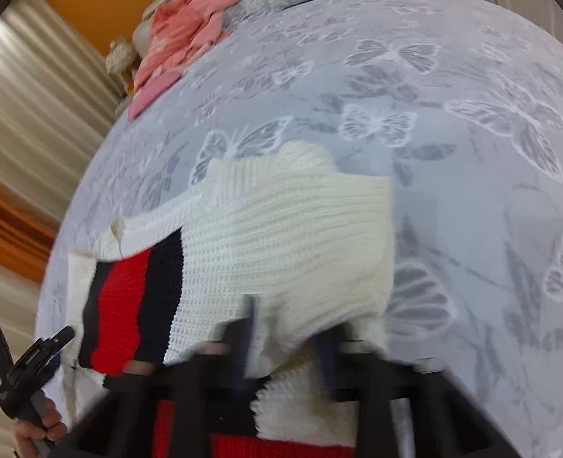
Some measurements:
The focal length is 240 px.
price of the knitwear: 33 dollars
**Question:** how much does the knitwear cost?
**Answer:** it costs 33 dollars.

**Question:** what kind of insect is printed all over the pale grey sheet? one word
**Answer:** butterfly

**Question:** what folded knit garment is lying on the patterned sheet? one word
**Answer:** sweater

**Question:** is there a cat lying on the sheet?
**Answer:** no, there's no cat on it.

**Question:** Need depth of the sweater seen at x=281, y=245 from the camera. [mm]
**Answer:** 134 millimetres

